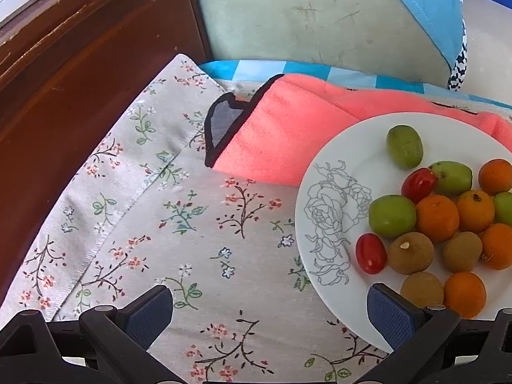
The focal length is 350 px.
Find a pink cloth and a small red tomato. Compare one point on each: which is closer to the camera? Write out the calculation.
Pink cloth: at (299, 113), depth ~ 28.8 cm
Small red tomato: at (371, 255), depth ~ 21.0 cm
Comparison: 21.0 < 28.8
Closer to the camera: small red tomato
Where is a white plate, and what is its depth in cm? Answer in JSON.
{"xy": [351, 172], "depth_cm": 25.7}
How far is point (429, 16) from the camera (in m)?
0.29
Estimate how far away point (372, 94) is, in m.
0.30
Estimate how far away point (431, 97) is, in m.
0.33
